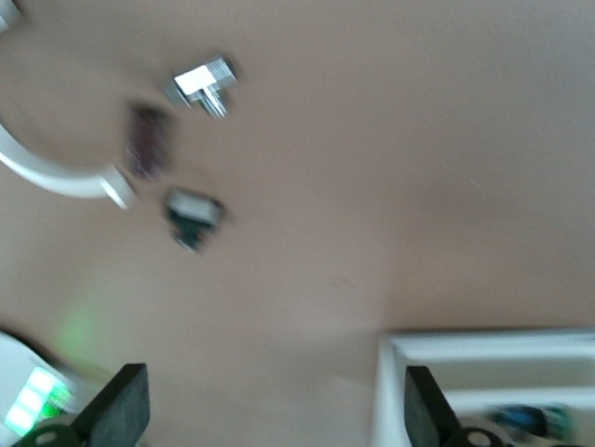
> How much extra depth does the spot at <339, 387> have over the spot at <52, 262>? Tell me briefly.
It's 13.1 cm deeper.
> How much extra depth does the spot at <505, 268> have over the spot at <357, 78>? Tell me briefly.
It's 12.0 cm deeper.
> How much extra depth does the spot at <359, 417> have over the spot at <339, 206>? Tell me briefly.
It's 23.8 cm deeper.
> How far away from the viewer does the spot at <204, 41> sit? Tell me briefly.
34.8 cm, roughly.
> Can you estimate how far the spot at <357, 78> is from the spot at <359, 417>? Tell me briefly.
Roughly 53.0 cm in a straight line.
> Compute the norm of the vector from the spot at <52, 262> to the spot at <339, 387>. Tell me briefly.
Just about 41.5 cm.
